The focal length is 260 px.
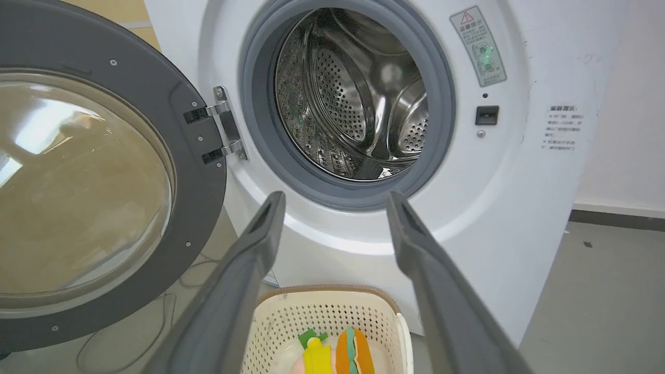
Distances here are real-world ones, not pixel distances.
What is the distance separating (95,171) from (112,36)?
0.18 metres

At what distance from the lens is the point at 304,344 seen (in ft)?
1.75

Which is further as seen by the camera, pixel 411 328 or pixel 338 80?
pixel 338 80

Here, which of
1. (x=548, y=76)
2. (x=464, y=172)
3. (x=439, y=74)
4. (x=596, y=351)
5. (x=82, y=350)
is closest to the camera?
(x=548, y=76)

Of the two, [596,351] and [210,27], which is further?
[596,351]

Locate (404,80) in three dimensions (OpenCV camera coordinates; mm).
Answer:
(189, -272, 651)

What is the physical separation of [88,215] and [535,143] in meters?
0.57

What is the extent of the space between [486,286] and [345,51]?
2.030ft

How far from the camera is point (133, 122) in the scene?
0.35 metres

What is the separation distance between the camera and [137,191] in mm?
376

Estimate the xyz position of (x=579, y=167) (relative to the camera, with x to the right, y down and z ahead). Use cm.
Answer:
(25.7, -2.0, 25.3)

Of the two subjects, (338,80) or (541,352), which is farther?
(338,80)

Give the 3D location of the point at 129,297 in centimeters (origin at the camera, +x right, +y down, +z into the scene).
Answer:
(-33.1, 18.3, 40.6)

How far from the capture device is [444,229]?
37.7cm

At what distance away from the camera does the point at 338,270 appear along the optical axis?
52.7cm

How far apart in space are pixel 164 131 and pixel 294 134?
0.793 ft

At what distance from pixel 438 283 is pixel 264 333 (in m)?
0.56

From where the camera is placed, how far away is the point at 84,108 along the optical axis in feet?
1.02

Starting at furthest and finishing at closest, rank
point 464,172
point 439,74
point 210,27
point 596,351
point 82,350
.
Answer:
point 82,350
point 596,351
point 210,27
point 464,172
point 439,74

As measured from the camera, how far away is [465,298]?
2.58 inches

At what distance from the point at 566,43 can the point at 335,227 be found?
397 mm

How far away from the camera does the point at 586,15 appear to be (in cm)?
19.6

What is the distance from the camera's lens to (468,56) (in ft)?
0.87
